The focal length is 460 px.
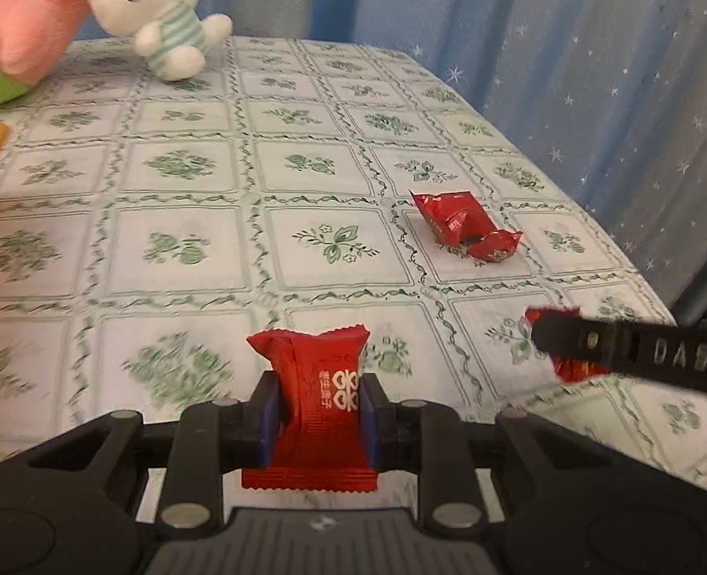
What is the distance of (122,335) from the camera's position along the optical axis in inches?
8.38

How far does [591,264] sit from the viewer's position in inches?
13.72

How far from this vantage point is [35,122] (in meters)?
0.329

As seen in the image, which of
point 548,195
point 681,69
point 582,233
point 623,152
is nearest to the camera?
point 582,233

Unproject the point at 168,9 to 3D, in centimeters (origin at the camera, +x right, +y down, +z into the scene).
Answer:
(-18.2, -27.8, 37.9)

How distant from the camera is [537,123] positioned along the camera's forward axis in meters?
0.797

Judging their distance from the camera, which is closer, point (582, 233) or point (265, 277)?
point (265, 277)

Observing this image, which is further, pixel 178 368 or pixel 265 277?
pixel 265 277

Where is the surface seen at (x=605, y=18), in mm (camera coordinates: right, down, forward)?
(450, -459, 621)

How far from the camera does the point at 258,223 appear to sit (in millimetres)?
293

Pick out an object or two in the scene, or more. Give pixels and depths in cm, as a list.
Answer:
- white plush rabbit (148,10): 36.1 cm
- tablecloth (186,188): 30.0 cm
- red snack packet (319,406): 13.6 cm

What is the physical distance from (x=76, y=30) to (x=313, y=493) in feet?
1.568

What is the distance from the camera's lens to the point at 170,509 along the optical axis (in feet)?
0.199

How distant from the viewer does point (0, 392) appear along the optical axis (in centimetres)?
17.1

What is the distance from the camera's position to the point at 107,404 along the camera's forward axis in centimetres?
18.5

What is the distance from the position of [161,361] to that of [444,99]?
457 millimetres

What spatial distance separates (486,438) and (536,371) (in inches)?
7.15

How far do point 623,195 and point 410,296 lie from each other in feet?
3.185
